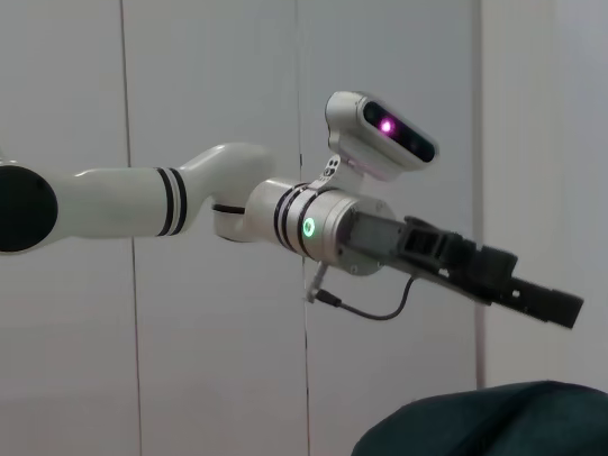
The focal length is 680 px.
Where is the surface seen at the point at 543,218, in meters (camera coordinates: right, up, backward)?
(0.347, 0.014, -0.981)

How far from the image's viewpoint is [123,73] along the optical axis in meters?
1.217

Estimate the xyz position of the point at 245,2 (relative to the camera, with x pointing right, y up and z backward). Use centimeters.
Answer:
(-10.3, 39.7, -120.3)

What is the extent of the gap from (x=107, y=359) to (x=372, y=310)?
0.523 meters

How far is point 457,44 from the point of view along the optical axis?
1.202 meters

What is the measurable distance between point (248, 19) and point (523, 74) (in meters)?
0.485

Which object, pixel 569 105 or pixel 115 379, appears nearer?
pixel 569 105

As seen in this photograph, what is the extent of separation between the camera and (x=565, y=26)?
885 mm

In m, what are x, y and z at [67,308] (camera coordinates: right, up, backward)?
(-0.453, -0.154, -1.332)

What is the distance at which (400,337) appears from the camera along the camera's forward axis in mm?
1305

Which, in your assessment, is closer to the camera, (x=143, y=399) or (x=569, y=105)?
(x=569, y=105)

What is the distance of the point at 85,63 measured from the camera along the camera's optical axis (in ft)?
3.983

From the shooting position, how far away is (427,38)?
1.202m

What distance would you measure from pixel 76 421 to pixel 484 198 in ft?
2.919

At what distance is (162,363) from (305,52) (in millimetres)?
650

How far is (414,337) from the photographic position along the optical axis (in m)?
1.303

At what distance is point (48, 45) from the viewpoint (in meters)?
1.212

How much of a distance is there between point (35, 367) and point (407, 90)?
883 millimetres

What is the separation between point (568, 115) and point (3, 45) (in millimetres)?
945

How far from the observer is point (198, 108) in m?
1.222
